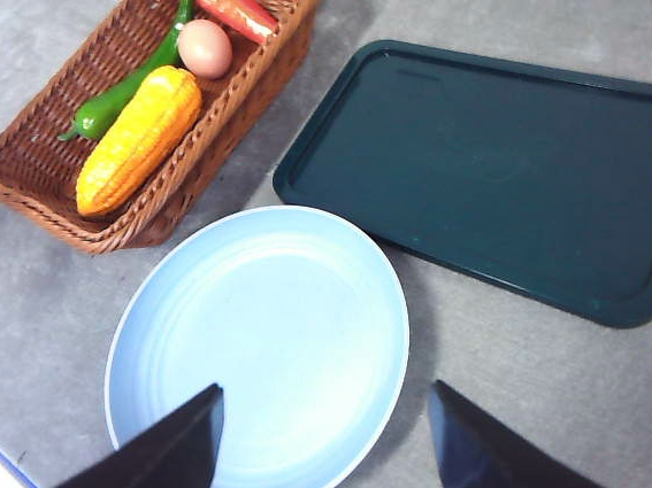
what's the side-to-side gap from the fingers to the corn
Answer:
left: 143mm
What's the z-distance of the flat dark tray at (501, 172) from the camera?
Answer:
339mm
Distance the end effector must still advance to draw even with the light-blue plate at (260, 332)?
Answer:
203mm
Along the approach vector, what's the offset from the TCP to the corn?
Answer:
304mm
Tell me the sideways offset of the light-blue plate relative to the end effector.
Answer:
left: 44mm
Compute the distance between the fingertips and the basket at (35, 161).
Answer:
428mm
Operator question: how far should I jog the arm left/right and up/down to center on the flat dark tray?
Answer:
right: 115mm; up: 11mm
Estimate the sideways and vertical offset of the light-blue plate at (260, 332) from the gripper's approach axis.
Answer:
left: 44mm; down: 89mm
